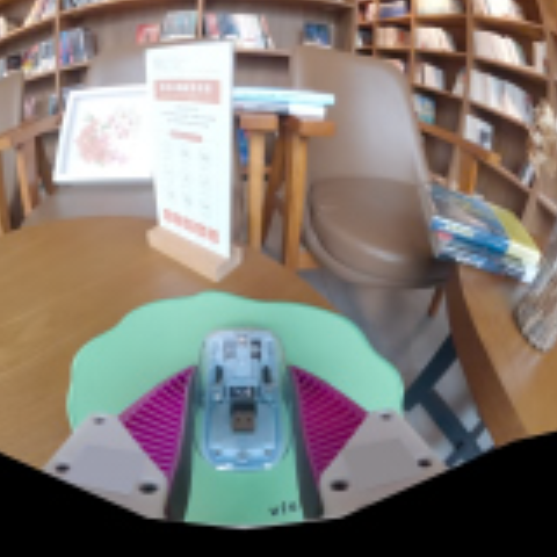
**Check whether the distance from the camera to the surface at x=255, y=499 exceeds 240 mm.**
nope

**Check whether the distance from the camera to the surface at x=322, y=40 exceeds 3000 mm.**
nope

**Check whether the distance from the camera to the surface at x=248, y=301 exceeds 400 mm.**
nope

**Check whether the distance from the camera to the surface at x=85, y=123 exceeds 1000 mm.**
nope

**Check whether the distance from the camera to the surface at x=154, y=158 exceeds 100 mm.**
yep

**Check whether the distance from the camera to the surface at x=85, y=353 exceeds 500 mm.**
nope

